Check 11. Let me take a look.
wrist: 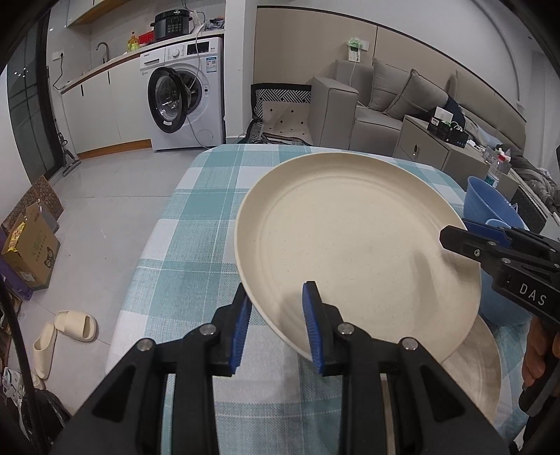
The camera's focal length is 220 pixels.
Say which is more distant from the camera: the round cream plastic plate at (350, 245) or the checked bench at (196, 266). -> checked bench
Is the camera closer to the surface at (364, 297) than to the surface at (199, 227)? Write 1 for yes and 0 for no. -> 1
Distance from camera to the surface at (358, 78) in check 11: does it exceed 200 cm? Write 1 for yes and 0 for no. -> 0
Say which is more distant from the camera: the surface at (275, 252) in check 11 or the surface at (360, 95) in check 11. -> surface at (360, 95) in check 11
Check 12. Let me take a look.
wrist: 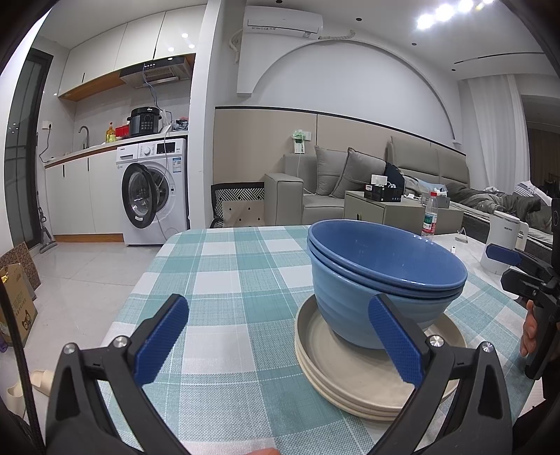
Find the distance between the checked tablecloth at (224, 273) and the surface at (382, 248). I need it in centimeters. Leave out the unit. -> 26.2
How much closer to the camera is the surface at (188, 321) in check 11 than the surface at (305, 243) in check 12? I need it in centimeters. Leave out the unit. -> 33.9
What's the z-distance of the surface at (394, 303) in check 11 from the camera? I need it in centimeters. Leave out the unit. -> 12.8
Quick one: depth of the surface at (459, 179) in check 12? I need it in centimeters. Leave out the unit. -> 235.9
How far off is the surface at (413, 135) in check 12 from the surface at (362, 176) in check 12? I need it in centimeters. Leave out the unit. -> 142.6
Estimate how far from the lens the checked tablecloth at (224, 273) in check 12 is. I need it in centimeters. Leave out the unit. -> 36.8
